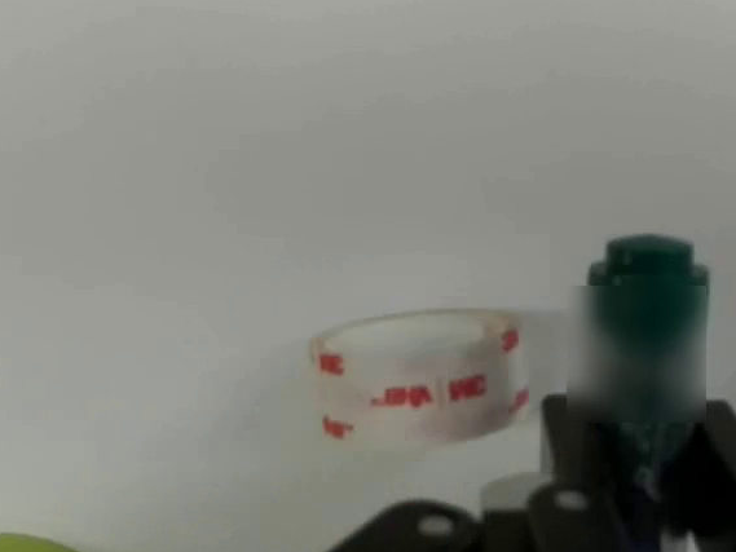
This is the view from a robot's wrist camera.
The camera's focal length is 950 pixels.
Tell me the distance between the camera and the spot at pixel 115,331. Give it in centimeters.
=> roughly 22.9 centimeters
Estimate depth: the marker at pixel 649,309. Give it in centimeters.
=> roughly 14.9 centimeters
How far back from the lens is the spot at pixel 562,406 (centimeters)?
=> roughly 15.9 centimeters
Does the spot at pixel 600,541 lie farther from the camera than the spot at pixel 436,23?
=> no
